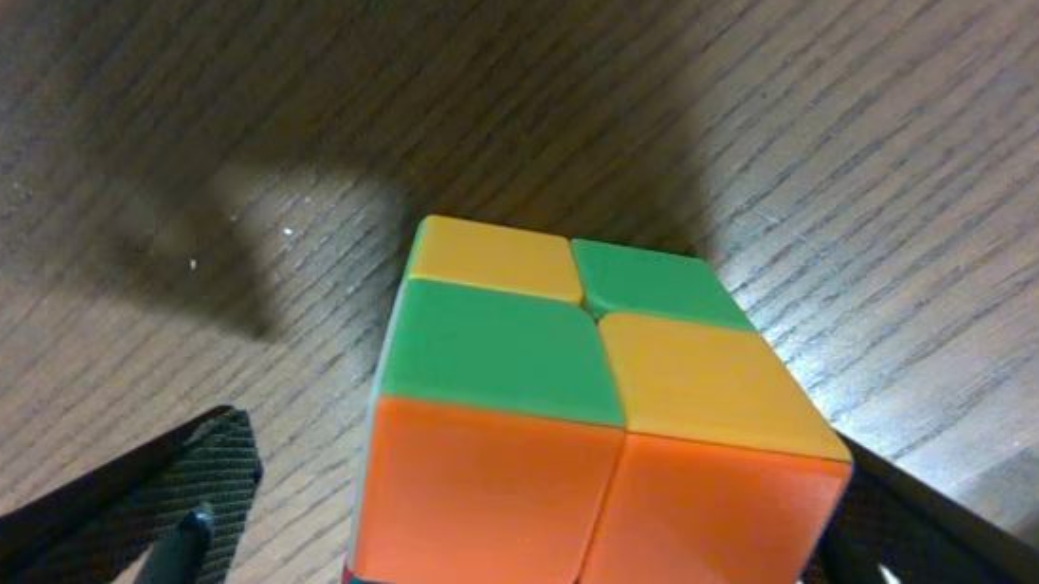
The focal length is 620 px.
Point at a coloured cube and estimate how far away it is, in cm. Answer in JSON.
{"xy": [613, 450], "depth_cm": 5.9}
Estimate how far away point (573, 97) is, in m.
0.097
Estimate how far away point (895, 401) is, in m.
0.120
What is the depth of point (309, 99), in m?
0.096
